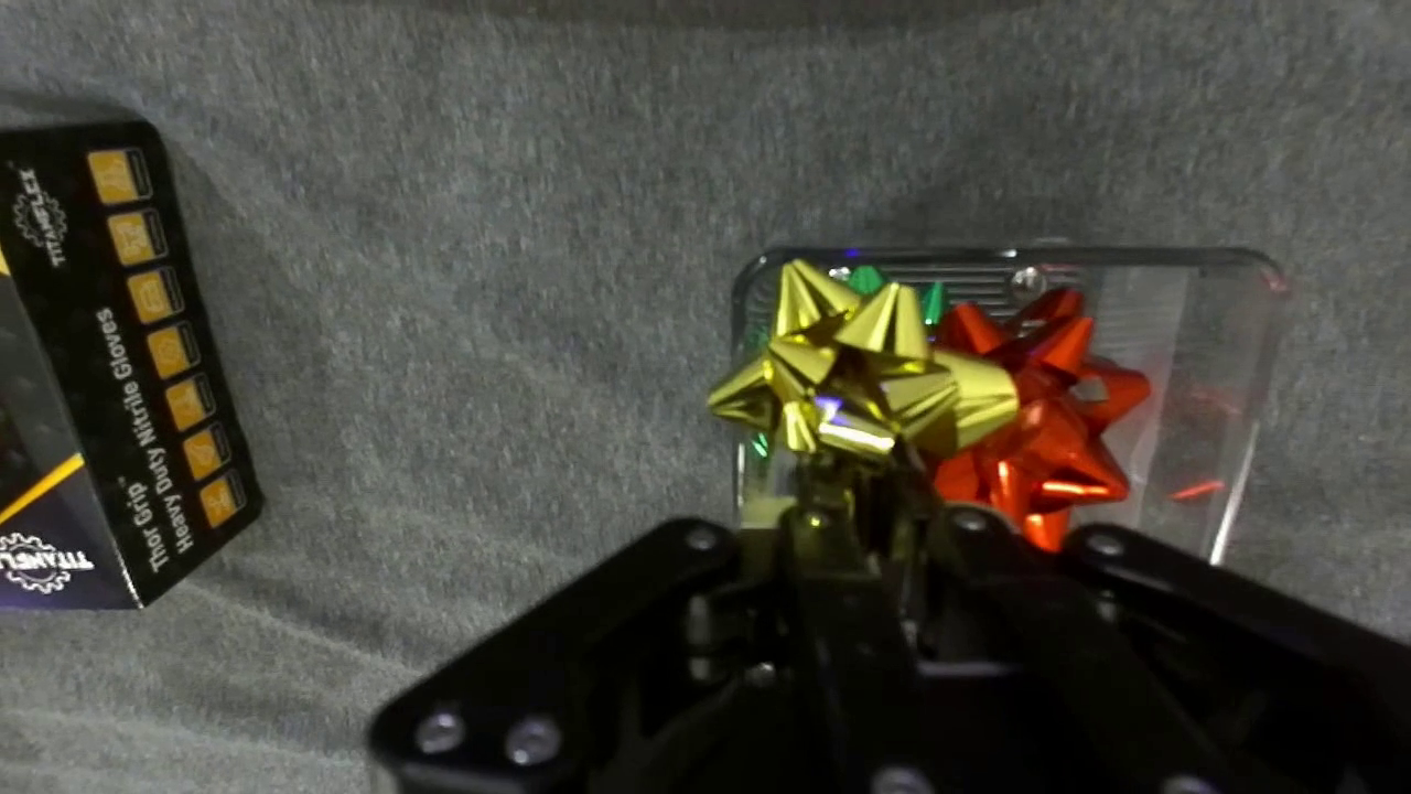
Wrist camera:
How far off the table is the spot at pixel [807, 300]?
It's 7.6 cm up.
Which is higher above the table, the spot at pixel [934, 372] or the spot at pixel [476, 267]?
The spot at pixel [934, 372] is higher.
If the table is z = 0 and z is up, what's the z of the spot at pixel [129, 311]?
It's 2.8 cm up.
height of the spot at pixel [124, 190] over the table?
Its height is 1.7 cm.
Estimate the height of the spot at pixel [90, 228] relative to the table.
Its height is 3.2 cm.
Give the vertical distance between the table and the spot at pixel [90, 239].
It's 3.3 cm up.
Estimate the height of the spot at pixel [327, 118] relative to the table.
It's 0.0 cm up.
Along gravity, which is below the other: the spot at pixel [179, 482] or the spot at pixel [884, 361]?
The spot at pixel [179, 482] is lower.
